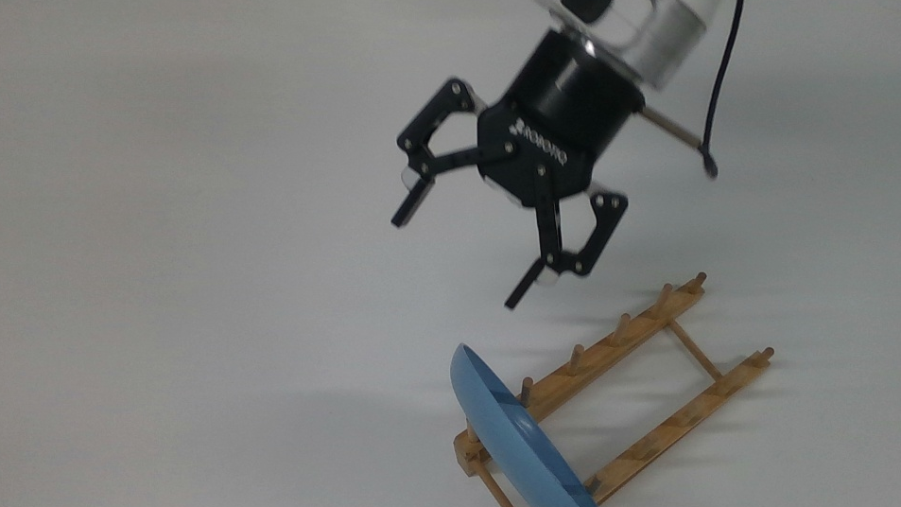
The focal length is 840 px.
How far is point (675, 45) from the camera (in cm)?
50.2
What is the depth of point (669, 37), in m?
0.50
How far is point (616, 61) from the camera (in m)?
0.50
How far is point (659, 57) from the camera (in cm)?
49.9
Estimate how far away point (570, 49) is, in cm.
49.9
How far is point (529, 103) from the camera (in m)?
0.51
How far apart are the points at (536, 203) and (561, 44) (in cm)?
9.8
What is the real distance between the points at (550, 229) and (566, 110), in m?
0.08
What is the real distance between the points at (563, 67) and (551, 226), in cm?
9.8
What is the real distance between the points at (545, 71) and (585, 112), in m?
0.03
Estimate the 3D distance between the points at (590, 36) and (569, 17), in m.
0.02
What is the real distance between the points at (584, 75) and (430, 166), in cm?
11.4
